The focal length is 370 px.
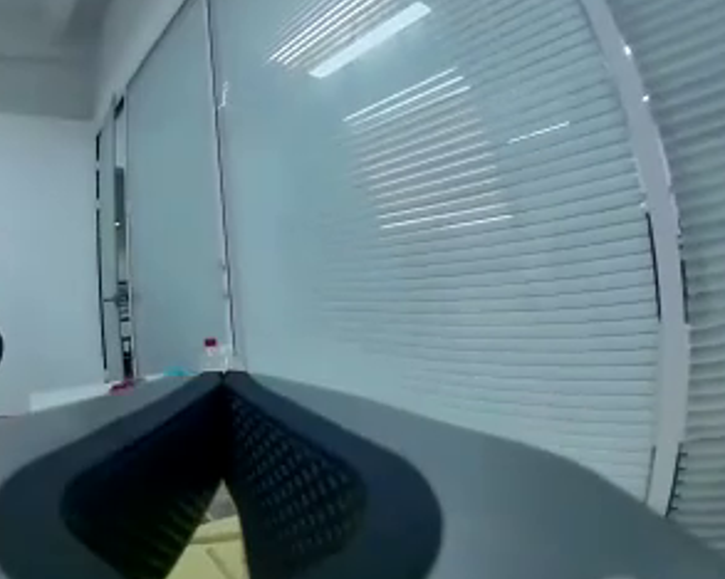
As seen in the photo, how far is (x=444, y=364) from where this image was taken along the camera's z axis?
754mm

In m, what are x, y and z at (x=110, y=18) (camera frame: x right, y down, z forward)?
(-1.794, -1.996, 1.850)

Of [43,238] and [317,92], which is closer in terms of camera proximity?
[317,92]

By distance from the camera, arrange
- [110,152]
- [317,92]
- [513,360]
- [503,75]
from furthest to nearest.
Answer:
[110,152] > [317,92] > [513,360] > [503,75]

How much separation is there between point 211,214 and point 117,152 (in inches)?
53.37

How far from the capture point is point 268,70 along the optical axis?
0.931m

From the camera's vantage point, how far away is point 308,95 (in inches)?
33.63

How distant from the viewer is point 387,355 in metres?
0.838

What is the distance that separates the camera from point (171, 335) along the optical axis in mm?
1521

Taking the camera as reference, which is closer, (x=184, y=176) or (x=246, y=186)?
(x=246, y=186)

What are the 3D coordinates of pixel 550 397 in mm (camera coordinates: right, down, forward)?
(308, 180, 637)

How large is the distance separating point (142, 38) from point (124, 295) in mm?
1535

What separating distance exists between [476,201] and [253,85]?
30.00 inches

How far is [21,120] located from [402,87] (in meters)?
3.065

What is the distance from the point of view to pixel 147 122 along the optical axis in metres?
1.536

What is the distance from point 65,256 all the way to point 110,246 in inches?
22.35

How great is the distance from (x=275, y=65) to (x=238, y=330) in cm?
83.4

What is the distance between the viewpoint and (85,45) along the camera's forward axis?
7.093 ft

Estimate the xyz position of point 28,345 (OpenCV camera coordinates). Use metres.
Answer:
(-2.398, 0.585, 2.126)

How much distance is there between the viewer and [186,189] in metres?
1.306

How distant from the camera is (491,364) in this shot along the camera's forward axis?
2.284ft

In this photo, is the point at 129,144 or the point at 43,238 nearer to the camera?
the point at 129,144

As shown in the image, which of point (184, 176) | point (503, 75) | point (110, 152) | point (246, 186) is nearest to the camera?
point (503, 75)
